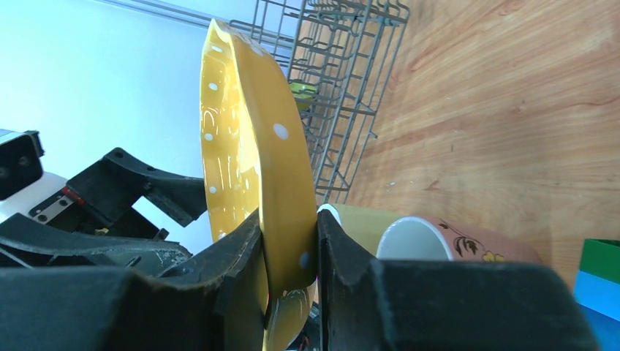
Q: Would you say the point at (207,266) is behind the point at (123,62), depth-wise, from the camera's view? Reply YES or NO.
A: NO.
Q: How far from the point at (208,101) is the point at (439,267) in centimeters?
A: 23.3 cm.
Q: how far is it the point at (535,81) to the point at (102,211)
Report lengths in centimeters.
A: 37.6 cm.
Q: I'd like the distance from the camera to the point at (535,81). Report lengths in centimeters.
A: 25.0 cm.
Q: What's the z-distance of the point at (208,101) from the camera in centimeters?
A: 23.9 cm.
Q: What depth would a depth sensor at the camera report for the point at (102,211) in centimeters?
A: 26.8 cm.
